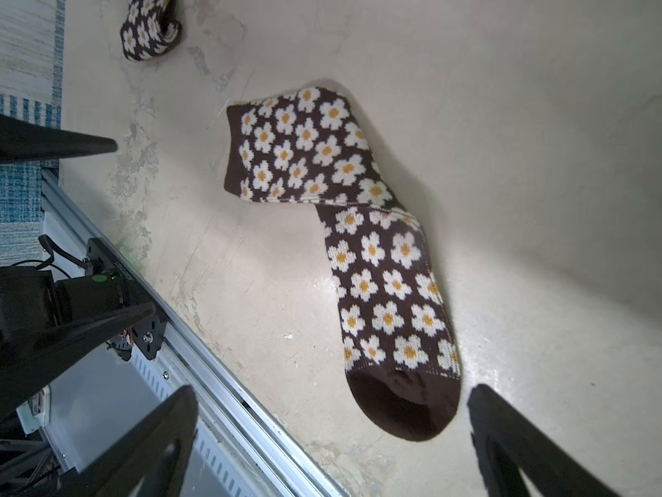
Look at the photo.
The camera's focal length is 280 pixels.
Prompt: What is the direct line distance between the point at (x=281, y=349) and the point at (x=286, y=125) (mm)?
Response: Approx. 181 mm

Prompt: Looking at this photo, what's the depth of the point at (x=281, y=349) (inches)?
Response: Approx. 10.1 in

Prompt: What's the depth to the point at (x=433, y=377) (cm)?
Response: Approx. 18.1 cm

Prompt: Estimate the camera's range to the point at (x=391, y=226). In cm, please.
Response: Approx. 18.3 cm

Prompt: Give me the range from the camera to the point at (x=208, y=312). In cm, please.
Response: Approx. 30.7 cm

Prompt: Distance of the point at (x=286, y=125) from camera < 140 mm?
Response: No

